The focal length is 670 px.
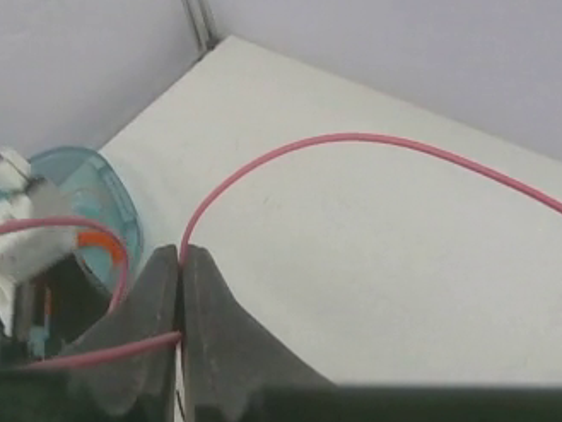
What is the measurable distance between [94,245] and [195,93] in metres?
0.29

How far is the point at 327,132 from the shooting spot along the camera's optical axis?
2.902ft

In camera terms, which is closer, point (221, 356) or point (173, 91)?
point (221, 356)

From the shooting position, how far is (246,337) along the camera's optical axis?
9.3cm

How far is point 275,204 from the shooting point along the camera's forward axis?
82.4cm

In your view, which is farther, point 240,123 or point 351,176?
point 240,123

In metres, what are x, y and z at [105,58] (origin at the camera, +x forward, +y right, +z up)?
(0.938, -0.256, 0.221)

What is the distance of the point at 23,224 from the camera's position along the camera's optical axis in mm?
313

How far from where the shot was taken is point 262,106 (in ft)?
3.06

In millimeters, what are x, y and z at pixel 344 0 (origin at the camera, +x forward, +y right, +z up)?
(830, 76, 259)

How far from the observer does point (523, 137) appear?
2.657 ft

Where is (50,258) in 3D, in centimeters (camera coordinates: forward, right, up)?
(35.9, -12.8, -2.7)

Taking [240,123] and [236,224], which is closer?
[236,224]

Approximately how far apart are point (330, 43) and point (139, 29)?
0.932ft

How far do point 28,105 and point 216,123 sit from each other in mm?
260

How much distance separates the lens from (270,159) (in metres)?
0.87

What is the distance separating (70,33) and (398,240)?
19.96 inches

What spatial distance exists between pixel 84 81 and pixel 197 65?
180 millimetres

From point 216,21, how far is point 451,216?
49.6cm

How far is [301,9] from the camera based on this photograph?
89.3 cm

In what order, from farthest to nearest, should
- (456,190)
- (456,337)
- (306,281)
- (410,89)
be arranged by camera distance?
(410,89)
(456,190)
(306,281)
(456,337)

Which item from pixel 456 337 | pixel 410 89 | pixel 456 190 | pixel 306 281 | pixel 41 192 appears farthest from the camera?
pixel 410 89

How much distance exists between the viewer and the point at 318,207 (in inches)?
31.92
